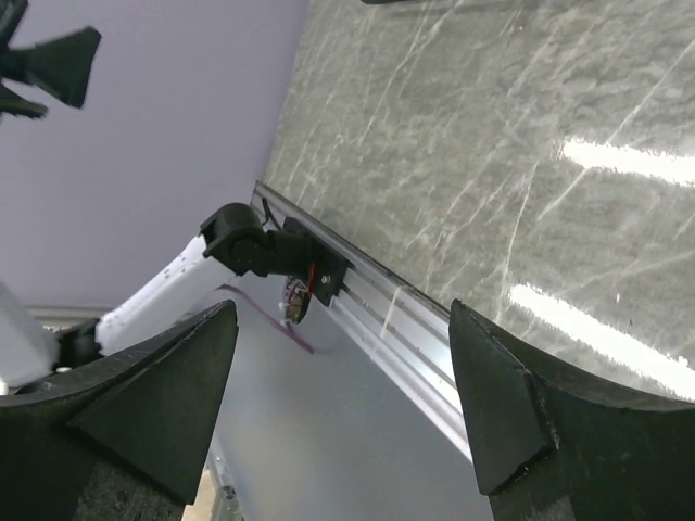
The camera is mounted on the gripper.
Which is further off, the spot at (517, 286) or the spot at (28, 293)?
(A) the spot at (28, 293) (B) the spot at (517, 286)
A
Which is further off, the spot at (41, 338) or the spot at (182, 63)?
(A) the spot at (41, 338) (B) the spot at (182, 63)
B
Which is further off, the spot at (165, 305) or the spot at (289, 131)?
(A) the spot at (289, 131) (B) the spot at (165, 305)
A
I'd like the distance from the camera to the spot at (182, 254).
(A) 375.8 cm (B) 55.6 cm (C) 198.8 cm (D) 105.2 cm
B
